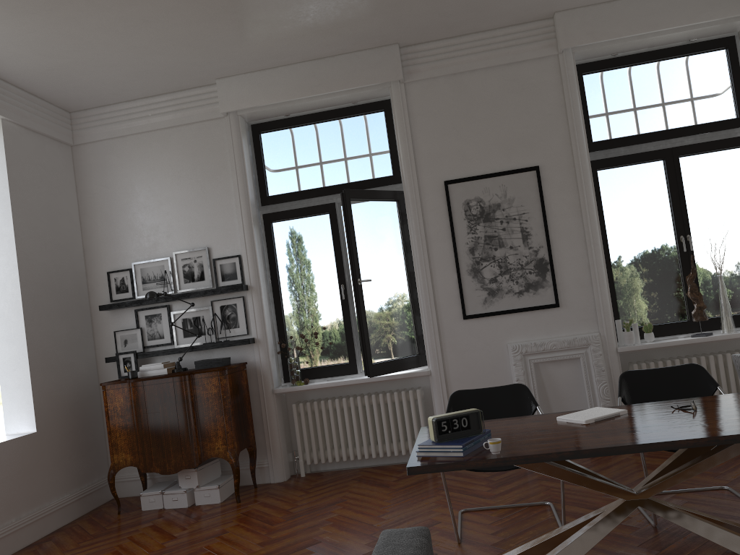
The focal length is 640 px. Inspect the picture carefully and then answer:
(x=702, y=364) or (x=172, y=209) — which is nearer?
(x=702, y=364)

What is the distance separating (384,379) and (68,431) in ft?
9.83

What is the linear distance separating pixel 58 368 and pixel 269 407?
6.53 feet

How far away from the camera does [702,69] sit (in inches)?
237

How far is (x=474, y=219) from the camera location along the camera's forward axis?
6016 mm

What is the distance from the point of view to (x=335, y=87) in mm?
6105

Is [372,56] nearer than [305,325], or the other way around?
[372,56]

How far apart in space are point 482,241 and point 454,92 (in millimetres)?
1438

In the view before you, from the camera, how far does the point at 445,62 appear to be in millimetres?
6047

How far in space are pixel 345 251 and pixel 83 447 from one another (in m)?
3.17

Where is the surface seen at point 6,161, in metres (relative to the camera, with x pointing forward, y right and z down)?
(5.66, -3.21, -1.15)

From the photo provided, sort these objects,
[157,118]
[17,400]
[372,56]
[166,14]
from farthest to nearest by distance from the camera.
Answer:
[157,118]
[372,56]
[17,400]
[166,14]

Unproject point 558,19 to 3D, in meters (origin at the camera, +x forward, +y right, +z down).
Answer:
(5.81, 1.71, -2.46)

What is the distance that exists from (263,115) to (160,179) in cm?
123

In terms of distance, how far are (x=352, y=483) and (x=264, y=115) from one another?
3.72 metres

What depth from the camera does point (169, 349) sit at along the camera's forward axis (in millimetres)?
6277

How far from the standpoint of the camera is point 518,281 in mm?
5944

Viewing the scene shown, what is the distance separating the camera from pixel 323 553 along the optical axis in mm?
4160

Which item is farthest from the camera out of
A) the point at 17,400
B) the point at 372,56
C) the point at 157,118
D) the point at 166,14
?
the point at 157,118

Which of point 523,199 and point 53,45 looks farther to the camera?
point 523,199

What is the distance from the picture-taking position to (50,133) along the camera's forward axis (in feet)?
20.6

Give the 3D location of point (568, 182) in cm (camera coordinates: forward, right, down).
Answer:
(591, 183, -101)

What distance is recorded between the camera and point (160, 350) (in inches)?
248
